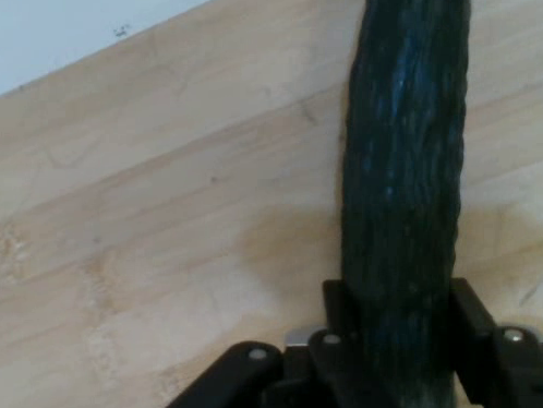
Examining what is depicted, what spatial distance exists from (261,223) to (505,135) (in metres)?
0.087

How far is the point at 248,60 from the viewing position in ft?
0.781

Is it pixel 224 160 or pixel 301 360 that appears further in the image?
pixel 224 160

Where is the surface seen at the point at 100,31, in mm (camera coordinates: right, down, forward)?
(-67, -68, 260)

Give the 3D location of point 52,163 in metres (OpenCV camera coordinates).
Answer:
(-0.083, -0.016, 0.253)

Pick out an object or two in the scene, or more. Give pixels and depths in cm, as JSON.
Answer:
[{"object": "board", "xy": [145, 271], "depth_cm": 24.2}, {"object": "cucumber", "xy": [406, 160], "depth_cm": 17.3}]

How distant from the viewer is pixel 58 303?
0.249m

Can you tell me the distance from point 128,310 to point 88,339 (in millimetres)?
19

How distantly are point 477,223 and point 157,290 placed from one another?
0.114m

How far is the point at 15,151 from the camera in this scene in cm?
25.7

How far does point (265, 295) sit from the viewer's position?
0.231 m

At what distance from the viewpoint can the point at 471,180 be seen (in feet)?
0.712

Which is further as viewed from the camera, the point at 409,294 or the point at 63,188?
the point at 63,188

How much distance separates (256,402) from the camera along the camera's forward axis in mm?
127

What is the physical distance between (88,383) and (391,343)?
0.127 m

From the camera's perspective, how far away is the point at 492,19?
0.220 m

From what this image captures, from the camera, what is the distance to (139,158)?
24.5cm

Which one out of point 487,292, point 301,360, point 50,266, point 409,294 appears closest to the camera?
point 301,360
